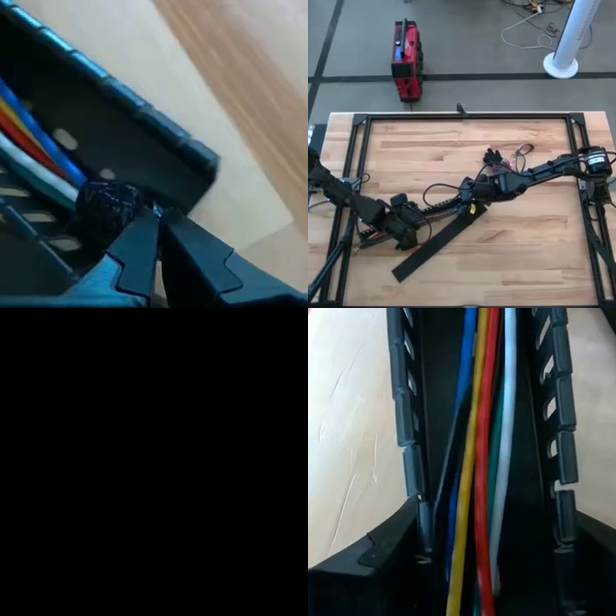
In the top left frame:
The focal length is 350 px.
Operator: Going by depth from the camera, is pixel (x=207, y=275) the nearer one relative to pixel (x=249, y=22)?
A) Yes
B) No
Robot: A
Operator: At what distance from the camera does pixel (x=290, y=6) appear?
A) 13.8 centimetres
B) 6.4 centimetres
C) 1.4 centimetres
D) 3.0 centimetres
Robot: A
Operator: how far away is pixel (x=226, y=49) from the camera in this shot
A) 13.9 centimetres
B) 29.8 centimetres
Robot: A
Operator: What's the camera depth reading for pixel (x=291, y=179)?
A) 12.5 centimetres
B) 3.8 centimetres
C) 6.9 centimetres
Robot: A
